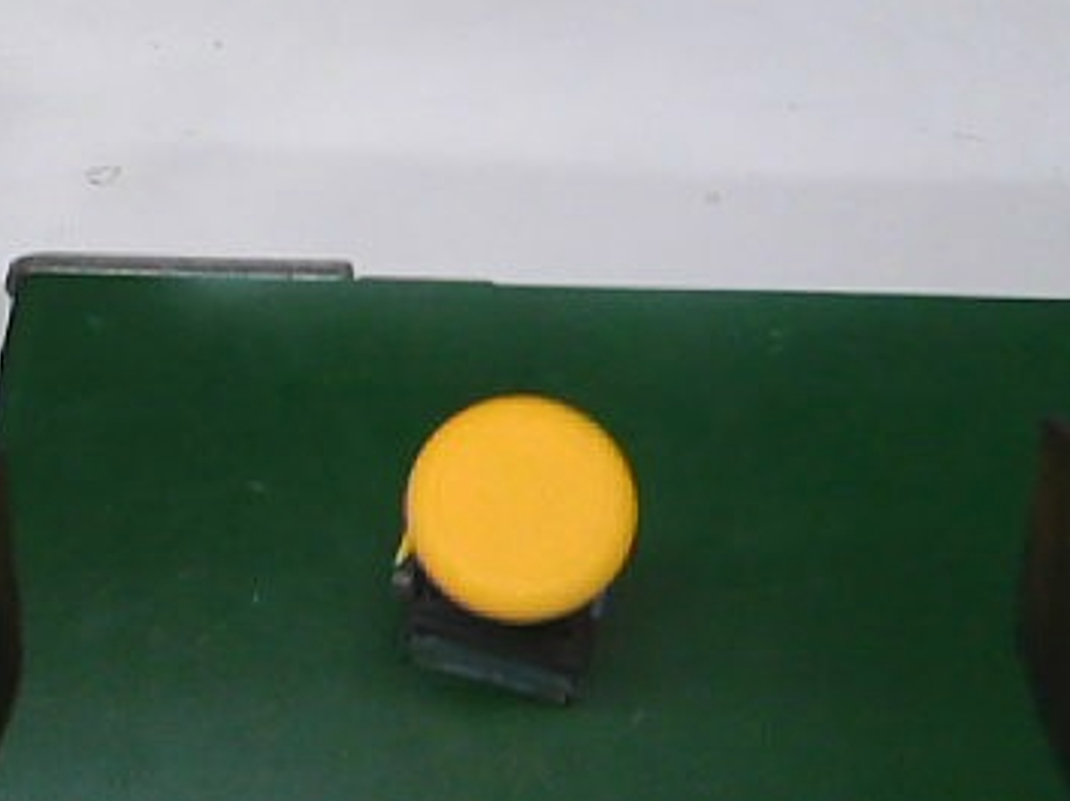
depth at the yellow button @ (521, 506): 26.4 centimetres
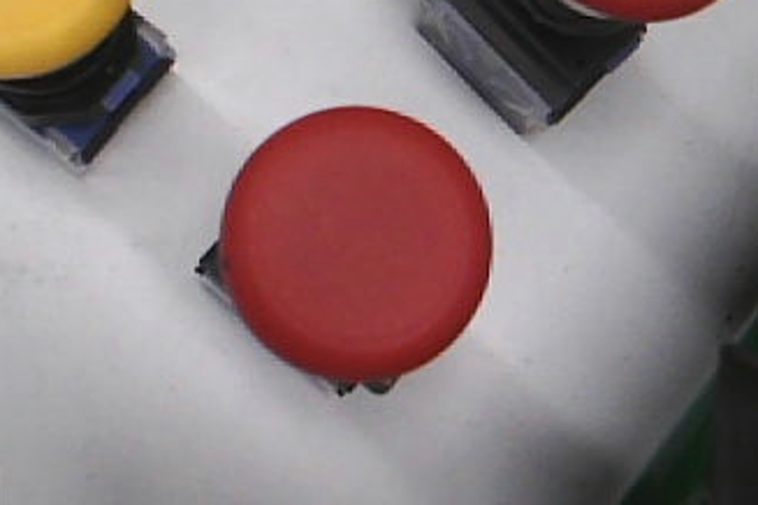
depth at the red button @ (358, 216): 15.6 centimetres
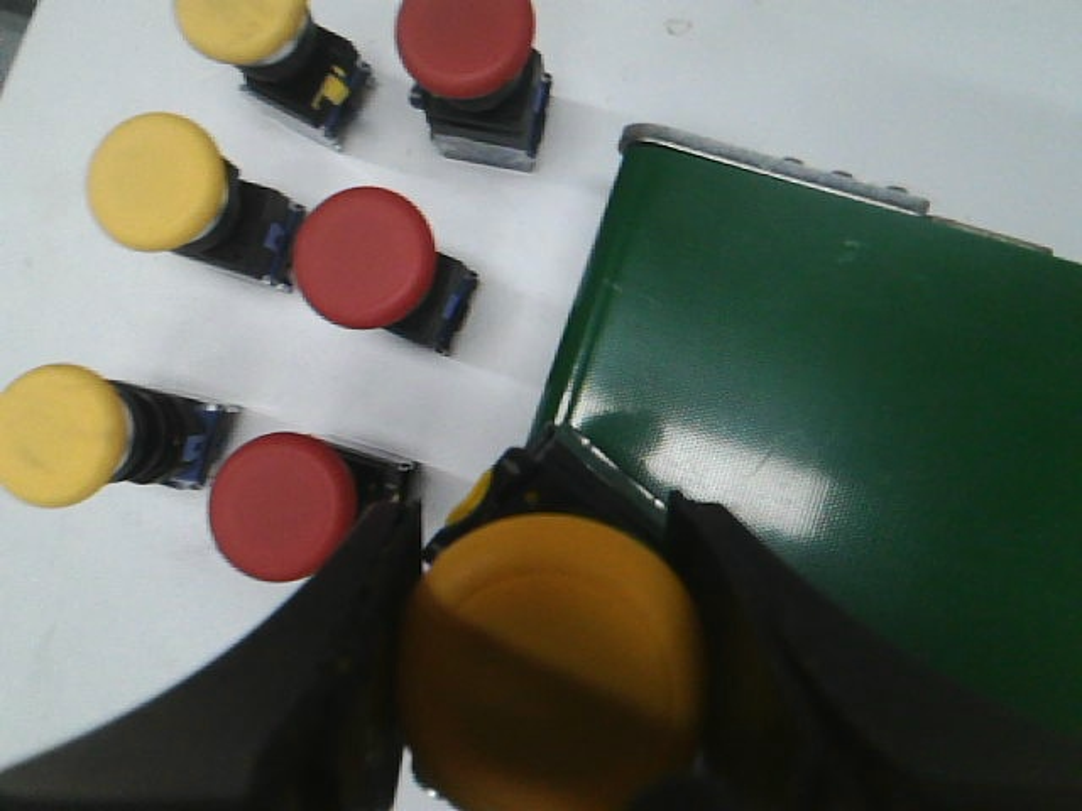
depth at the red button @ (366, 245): 21.6 centimetres
